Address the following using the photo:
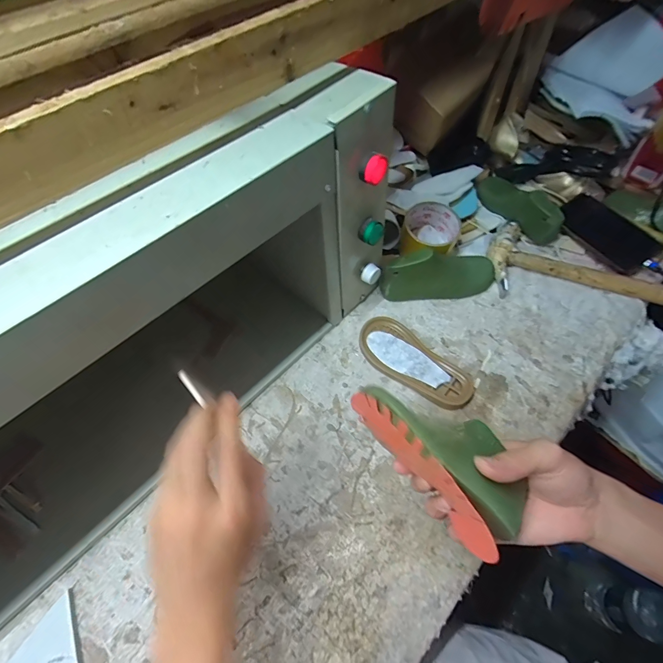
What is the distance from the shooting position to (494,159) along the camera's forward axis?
62.6 centimetres

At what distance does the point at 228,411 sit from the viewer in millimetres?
269

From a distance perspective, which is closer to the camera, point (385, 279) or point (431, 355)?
point (431, 355)

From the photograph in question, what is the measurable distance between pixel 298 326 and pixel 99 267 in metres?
0.303

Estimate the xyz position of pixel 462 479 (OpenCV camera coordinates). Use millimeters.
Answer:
(90, 102, 244)

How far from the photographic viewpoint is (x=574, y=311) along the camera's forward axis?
0.485 meters

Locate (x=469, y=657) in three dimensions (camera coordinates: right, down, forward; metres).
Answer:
(0.142, 0.336, 0.367)

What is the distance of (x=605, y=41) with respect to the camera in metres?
0.524

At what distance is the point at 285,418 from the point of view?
43.6cm

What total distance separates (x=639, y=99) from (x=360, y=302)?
0.607 metres

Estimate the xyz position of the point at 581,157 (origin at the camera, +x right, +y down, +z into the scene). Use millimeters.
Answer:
(416, -290, 592)

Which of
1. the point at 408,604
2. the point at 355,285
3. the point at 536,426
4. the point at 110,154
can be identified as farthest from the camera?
the point at 355,285

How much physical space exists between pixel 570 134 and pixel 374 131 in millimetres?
482

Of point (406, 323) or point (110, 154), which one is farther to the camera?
point (406, 323)

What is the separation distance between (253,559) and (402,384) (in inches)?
9.84

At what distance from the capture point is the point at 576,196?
561mm

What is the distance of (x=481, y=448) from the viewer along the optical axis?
0.882 feet

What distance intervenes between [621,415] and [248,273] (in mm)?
728

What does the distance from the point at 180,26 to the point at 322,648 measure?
51.4cm

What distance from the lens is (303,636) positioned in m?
0.322

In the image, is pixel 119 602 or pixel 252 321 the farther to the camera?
pixel 252 321

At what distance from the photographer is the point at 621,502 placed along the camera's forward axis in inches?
10.87

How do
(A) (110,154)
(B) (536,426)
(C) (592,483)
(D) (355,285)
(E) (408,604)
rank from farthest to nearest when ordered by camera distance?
(D) (355,285)
(B) (536,426)
(E) (408,604)
(C) (592,483)
(A) (110,154)
